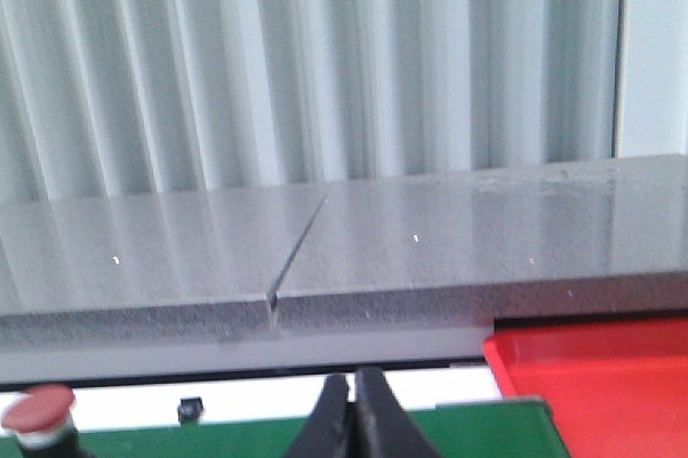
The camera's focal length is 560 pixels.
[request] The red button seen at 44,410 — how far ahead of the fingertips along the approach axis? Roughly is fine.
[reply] That'd be 6 inches.
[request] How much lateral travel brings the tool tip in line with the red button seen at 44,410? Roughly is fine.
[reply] Probably 6 inches to the left.
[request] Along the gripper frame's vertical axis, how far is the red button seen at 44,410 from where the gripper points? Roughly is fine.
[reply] It's 4 inches down in the gripper's frame.
